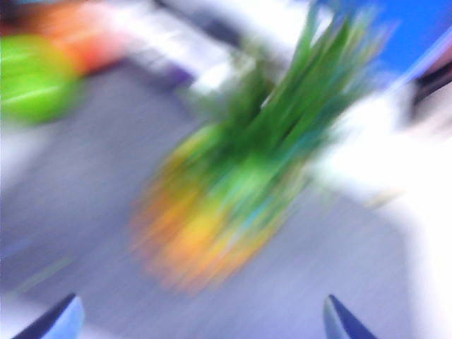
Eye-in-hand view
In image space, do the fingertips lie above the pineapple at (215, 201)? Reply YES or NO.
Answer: NO
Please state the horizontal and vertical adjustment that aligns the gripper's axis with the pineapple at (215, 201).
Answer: 0.1 inches to the left and 1.5 inches down
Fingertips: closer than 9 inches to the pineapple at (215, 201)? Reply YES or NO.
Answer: YES
